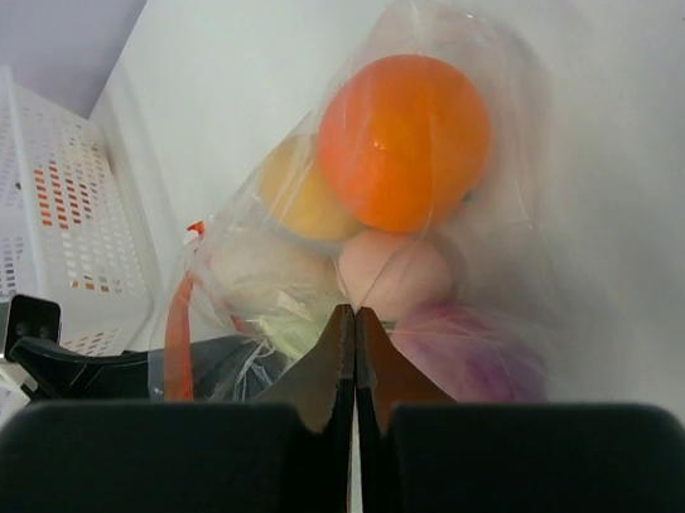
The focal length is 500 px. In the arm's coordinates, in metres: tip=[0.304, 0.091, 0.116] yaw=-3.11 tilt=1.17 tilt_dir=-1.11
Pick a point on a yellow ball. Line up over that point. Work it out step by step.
Yellow ball: at (314, 208)
Spot straight below the gripper: (518, 316)
Offset right in the picture ~ -0.074 m
Offset up in the picture ~ 0.052 m
Picture right, in the arm's axes = (cos(yaw), sin(yaw)) = (cos(-3.11), sin(-3.11)) = (-1.000, -0.032)
Picture up, in the arm's axes = (-sin(yaw), cos(yaw)) = (0.032, -1.000)
Move = offset right * picture right + offset up * picture up = -0.074 * (-1.000, -0.032) + 0.052 * (0.032, -1.000) = (0.076, -0.050) m
New position = tip + move = (0.304, 0.091) + (0.076, -0.050) = (0.380, 0.041) m
Distance to move = sqrt(0.076**2 + (-0.050)**2) = 0.091 m
Lined up before the move (within 0.02 m)? 0.091 >= 0.02, so no
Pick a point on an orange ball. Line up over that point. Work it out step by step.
Orange ball: at (404, 139)
Spot straight below the gripper: (518, 316)
Offset right in the picture ~ -0.018 m
Offset up in the picture ~ 0.073 m
Picture right, in the arm's axes = (cos(yaw), sin(yaw)) = (cos(-3.11), sin(-3.11)) = (-1.000, -0.032)
Picture up, in the arm's axes = (-sin(yaw), cos(yaw)) = (0.032, -1.000)
Move = offset right * picture right + offset up * picture up = -0.018 * (-1.000, -0.032) + 0.073 * (0.032, -1.000) = (0.020, -0.072) m
New position = tip + move = (0.304, 0.091) + (0.020, -0.072) = (0.324, 0.019) m
Distance to move = sqrt(0.020**2 + (-0.072)**2) = 0.075 m
Lined up before the move (within 0.02 m)? 0.075 >= 0.02, so no
